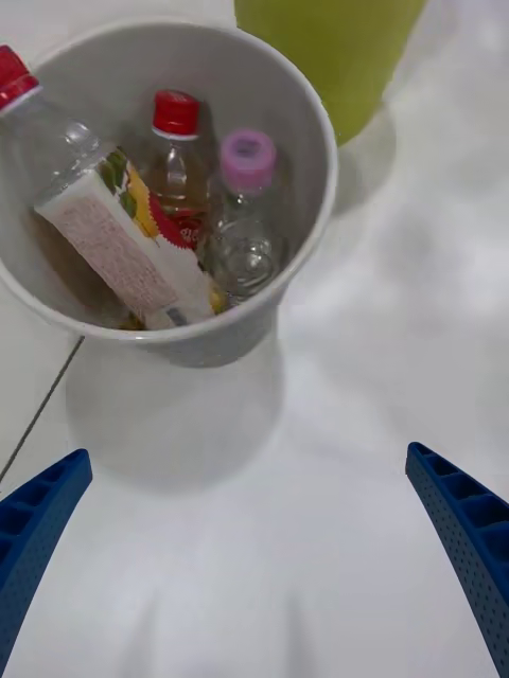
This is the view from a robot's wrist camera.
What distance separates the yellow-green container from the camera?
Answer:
about 35.4 cm
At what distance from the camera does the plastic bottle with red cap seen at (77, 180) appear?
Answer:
about 23.1 cm
